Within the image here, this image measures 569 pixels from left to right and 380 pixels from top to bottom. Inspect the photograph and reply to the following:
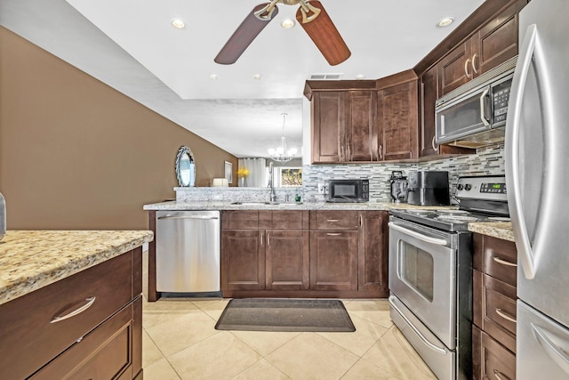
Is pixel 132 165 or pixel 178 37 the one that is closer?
pixel 178 37

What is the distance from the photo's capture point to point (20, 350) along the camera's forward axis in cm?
54

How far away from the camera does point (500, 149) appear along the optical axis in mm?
1926

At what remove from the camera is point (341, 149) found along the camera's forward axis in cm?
278

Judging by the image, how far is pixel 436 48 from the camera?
6.95 feet

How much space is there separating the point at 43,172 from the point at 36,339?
8.16 feet

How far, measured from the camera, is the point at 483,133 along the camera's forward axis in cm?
169

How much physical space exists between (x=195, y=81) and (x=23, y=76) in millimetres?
1427

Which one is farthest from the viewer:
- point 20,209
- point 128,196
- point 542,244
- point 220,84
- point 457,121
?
point 128,196

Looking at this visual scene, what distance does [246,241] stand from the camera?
8.03ft

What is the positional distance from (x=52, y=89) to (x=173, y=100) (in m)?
1.56

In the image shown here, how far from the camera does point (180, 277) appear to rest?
2418 mm

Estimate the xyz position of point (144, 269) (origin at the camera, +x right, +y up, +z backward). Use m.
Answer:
(-1.85, -1.04, -3.32)

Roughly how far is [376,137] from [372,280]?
4.85 ft

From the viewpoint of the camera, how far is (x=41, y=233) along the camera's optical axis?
3.29 feet

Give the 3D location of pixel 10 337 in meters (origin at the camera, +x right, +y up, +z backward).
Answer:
(-0.56, -0.30, -0.52)

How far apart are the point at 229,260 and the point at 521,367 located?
207cm

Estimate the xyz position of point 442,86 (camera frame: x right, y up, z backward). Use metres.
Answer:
(1.37, 0.90, -2.19)

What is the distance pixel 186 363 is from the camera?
5.23 feet

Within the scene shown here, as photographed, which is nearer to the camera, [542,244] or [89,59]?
[542,244]

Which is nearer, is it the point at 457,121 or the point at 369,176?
the point at 457,121

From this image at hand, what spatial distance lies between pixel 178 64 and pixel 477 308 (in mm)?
2973

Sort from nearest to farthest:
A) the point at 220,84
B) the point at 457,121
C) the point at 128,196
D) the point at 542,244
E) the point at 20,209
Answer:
the point at 542,244, the point at 457,121, the point at 20,209, the point at 220,84, the point at 128,196
